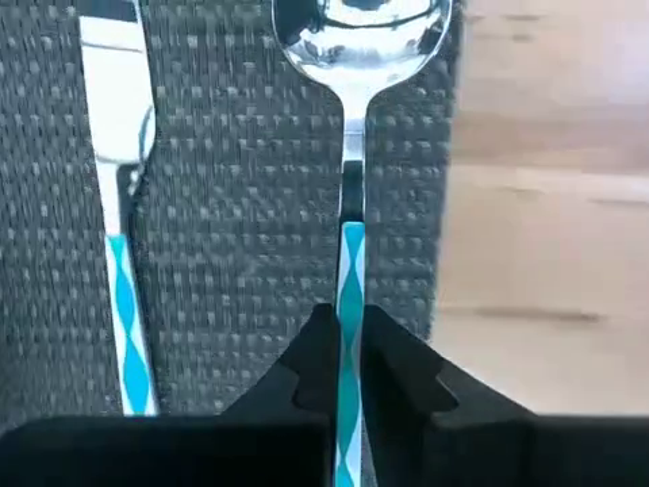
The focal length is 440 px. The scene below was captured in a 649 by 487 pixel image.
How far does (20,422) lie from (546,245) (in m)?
0.204

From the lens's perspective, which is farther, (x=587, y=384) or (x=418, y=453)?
(x=587, y=384)

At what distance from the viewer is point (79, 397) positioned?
16.2cm

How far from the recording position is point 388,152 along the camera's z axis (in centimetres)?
13.3

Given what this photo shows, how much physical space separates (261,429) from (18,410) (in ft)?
0.595

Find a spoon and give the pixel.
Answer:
(361, 27)

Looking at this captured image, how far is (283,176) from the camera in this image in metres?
0.135

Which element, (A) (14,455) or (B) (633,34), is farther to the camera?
(B) (633,34)

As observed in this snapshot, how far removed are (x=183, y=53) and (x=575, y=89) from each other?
11.1 cm

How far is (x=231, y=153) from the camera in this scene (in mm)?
133

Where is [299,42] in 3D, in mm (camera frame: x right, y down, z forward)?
(-7, -56, 122)

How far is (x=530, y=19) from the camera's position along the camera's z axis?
0.398 ft

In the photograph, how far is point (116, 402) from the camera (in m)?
0.162

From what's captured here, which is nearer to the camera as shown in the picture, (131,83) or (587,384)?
(131,83)

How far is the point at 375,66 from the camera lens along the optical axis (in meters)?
0.124

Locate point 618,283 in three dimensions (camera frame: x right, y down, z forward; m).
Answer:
(0.094, 0.013, 0.145)

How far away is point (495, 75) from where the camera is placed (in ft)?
0.413
